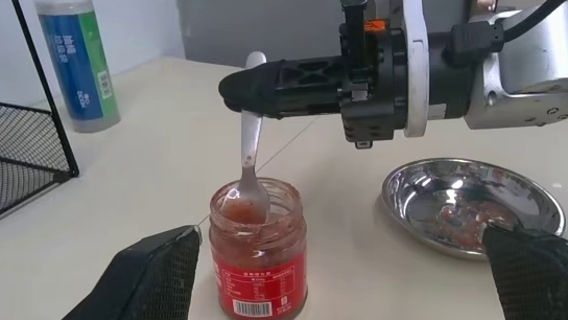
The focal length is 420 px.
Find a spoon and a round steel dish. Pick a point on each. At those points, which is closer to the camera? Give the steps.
Spoon: pixel (250, 153), depth ≈ 23.1 cm
Round steel dish: pixel (473, 205), depth ≈ 35.6 cm
Comparison: 23.1 < 35.6
Closer to the camera: spoon
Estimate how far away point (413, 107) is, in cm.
20.4
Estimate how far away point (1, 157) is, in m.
0.436
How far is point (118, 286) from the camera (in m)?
0.068
